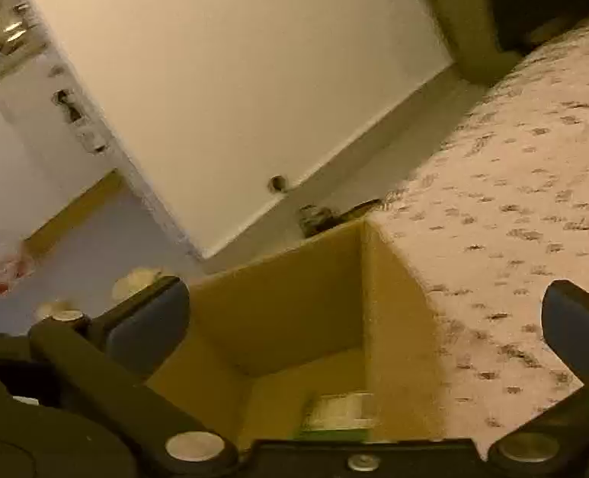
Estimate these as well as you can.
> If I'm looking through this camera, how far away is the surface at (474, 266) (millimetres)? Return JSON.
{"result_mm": 377}
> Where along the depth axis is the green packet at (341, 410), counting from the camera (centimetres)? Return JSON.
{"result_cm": 31.0}
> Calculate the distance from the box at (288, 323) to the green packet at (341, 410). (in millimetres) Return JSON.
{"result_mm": 82}
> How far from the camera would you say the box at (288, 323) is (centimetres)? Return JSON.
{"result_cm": 37.4}
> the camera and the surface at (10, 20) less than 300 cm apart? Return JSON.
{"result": true}
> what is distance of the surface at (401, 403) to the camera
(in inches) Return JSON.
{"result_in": 9.4}
